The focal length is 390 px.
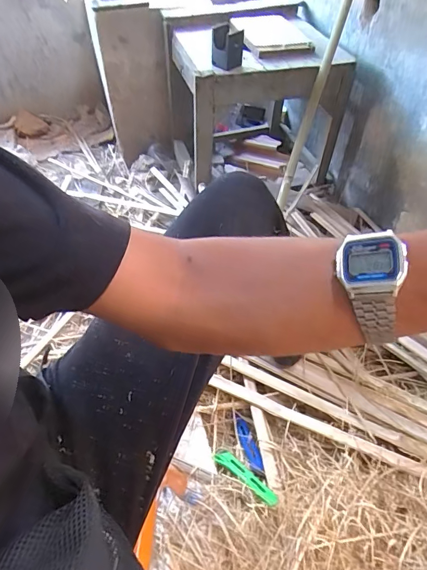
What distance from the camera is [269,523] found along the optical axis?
630mm

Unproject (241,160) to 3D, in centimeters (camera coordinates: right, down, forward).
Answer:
(10.5, -46.0, 145.4)

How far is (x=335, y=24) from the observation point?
108.5 centimetres

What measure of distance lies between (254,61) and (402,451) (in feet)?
3.122

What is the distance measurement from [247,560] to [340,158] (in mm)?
1112

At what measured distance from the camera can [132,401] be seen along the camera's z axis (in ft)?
1.297

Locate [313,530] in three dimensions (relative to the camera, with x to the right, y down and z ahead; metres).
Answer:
(0.155, 0.381, 0.609)

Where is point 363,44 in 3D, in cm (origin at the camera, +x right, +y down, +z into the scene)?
(39.1, -62.9, 102.6)

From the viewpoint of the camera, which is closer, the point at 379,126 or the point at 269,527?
the point at 269,527

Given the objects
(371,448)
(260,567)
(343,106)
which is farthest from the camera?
(343,106)

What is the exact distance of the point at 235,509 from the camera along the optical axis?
0.651m

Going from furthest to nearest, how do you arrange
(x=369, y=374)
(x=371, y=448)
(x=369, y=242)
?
1. (x=369, y=374)
2. (x=371, y=448)
3. (x=369, y=242)

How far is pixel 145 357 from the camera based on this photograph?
1.297ft

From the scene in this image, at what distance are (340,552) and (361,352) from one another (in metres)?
0.385

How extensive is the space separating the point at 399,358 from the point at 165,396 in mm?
633

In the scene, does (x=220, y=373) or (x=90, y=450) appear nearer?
(x=90, y=450)

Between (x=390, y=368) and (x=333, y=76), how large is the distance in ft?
2.623

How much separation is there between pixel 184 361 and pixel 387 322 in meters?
0.220

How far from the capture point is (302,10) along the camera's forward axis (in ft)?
3.864

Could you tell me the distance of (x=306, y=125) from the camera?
1329mm

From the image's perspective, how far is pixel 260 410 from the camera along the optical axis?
2.540 feet

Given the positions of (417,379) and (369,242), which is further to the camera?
(417,379)

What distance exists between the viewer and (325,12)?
44.15 inches
